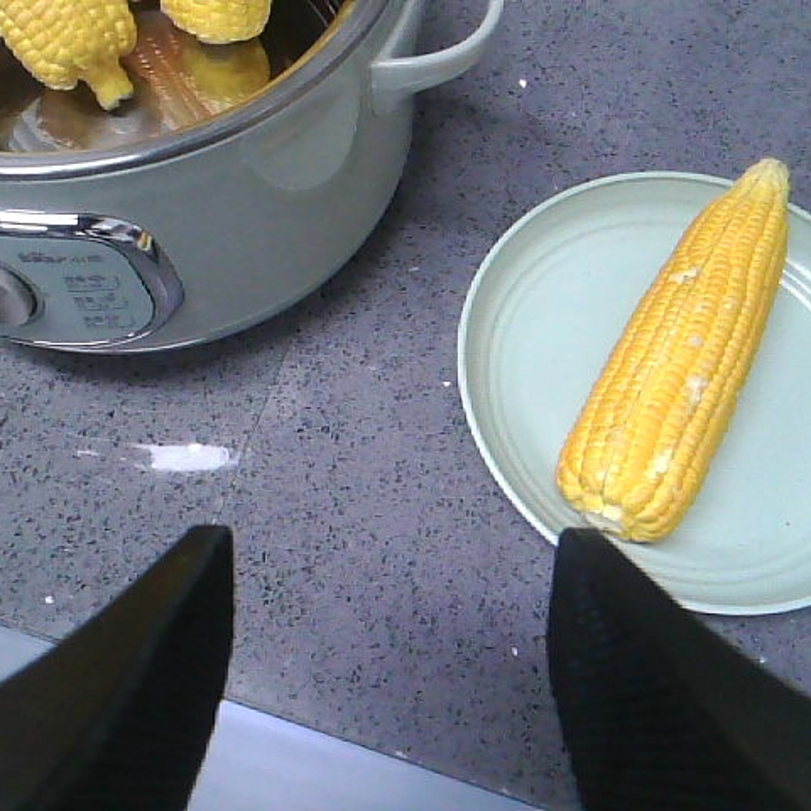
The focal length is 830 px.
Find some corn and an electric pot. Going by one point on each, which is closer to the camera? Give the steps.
Corn: at (641, 446), depth ≈ 31.1 cm
Electric pot: at (164, 240), depth ≈ 28.2 cm
Comparison: 28.2 < 31.1
Closer: electric pot
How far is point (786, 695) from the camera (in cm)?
7.7
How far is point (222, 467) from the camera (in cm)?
35.4
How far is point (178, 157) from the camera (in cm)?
25.8
